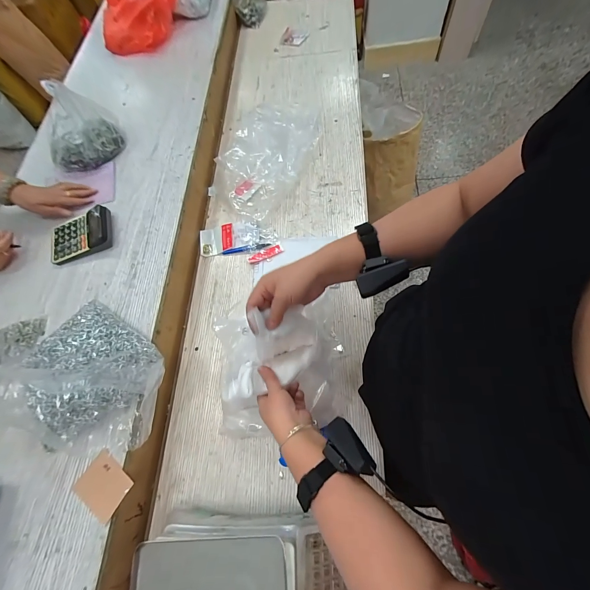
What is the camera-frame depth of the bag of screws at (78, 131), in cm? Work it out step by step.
Edges: (62, 82), (62, 170)
Physical size across the line of sight ≈ 21.7 cm
Size in pixels = 170 − 82 = 88 px
Focal length ≈ 290 px
Depth = focal length × physical size / size in pixels = 290 × 21.7 / 88 = 71.5 cm
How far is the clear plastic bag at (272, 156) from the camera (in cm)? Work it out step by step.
Edges: (301, 106), (239, 214)
Physical size across the line of sight ≈ 34.0 cm
Size in pixels = √((301 − 239)² + (214 − 106)²) = 125 px
Depth = focal length × physical size / size in pixels = 290 × 34.0 / 125 = 78.9 cm
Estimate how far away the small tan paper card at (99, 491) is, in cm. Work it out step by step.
Edges: (121, 466), (84, 504)
Physical size across the line of sight ≈ 9.0 cm
Size in pixels = √((121 − 84)² + (504 − 466)²) = 53 px
Depth = focal length × physical size / size in pixels = 290 × 9.0 / 53 = 49.2 cm
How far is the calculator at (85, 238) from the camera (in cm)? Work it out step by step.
Edges: (51, 244), (112, 223)
Physical size across the line of sight ≈ 14.9 cm
Size in pixels = √((112 − 51)² + (244 − 223)²) = 65 px
Depth = focal length × physical size / size in pixels = 290 × 14.9 / 65 = 66.5 cm
